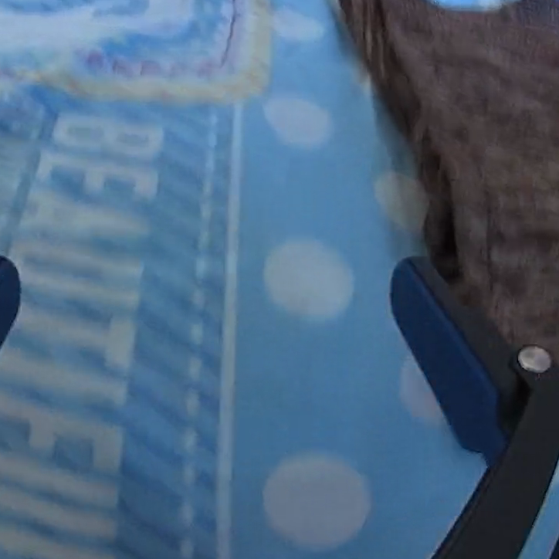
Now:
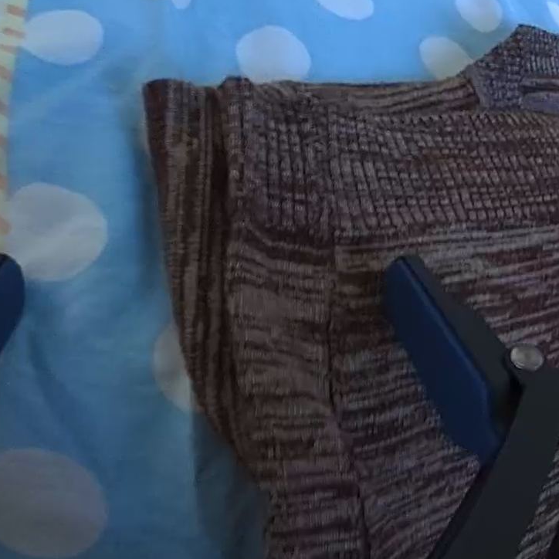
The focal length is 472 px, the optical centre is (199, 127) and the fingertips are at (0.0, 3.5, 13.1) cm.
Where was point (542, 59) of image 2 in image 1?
out of view
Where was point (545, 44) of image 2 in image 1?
out of view
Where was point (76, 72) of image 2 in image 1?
out of view
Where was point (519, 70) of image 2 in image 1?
[538, 11]
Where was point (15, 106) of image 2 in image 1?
out of view
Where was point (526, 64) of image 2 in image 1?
[545, 10]
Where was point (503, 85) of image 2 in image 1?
[526, 15]
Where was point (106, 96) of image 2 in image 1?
out of view
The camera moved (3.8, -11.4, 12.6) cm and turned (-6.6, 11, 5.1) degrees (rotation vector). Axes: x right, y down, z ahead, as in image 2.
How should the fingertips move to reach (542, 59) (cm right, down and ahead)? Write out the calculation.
Same point in image 1: out of view, so can't triangulate
Depth: about 18.6 cm
Right of the camera: about 16.9 cm
Down from the camera: about -3.3 cm
From the fingertips = (right, down, depth) - fingertips = (16.9, -3.3, 18.6) - (0.0, 3.5, 13.1) = (16.9, -6.8, 5.5) cm
Between the fingers? no
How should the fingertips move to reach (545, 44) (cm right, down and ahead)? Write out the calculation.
Same point in image 1: out of view, so can't triangulate
Depth: about 19.1 cm
Right of the camera: about 17.7 cm
Down from the camera: about -4.2 cm
From the fingertips = (right, down, depth) - fingertips = (17.7, -4.2, 19.1) - (0.0, 3.5, 13.1) = (17.7, -7.7, 6.0) cm
Between the fingers? no
